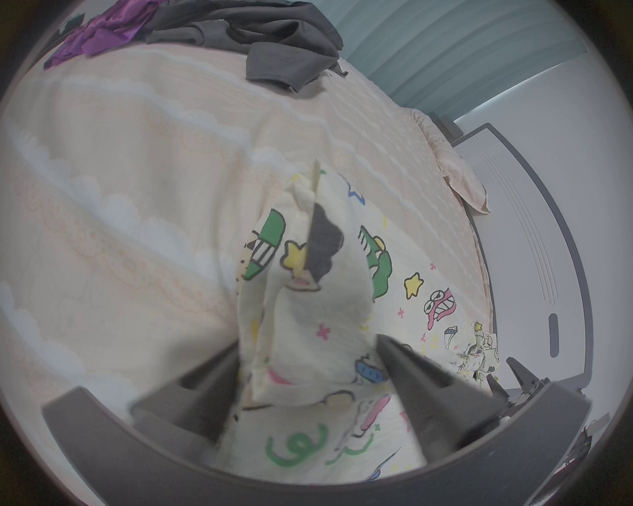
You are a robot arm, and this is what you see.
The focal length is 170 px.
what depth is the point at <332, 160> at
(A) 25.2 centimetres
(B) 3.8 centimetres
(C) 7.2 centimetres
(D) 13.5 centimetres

(D)

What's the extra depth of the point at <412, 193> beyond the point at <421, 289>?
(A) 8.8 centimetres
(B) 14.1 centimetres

(A)

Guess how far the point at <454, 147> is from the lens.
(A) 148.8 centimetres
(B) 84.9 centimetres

(B)

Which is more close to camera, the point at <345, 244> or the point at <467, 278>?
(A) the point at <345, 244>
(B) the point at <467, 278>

(A)

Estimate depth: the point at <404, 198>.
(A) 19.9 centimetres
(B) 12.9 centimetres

(A)

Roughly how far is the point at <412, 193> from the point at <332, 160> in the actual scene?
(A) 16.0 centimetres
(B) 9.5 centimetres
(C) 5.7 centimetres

(A)

